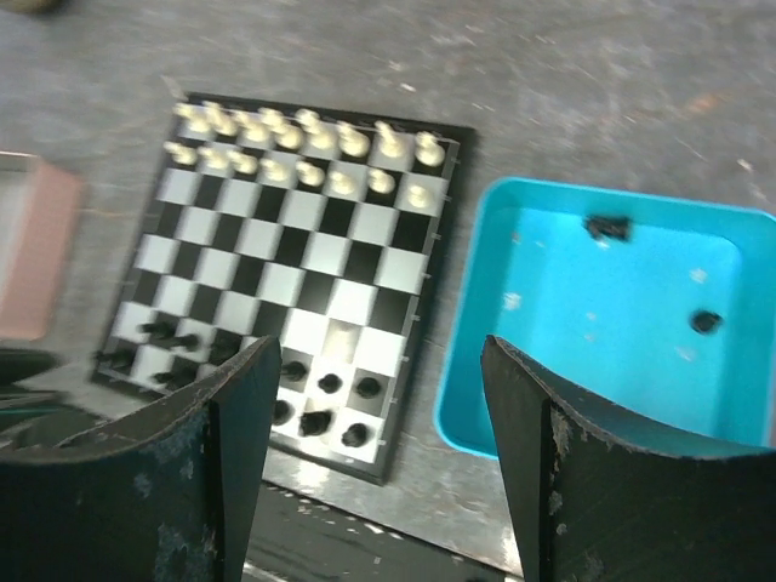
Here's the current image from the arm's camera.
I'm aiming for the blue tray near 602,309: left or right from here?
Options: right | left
right
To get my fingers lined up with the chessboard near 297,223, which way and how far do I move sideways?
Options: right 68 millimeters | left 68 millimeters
left 68 millimeters
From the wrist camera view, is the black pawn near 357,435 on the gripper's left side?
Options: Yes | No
Yes
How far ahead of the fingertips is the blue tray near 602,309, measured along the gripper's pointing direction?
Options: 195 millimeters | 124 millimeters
124 millimeters
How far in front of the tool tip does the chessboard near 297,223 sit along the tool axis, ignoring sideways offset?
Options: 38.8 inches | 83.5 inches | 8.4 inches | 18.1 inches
8.4 inches
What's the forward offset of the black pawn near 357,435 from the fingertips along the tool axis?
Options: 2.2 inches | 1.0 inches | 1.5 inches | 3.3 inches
2.2 inches
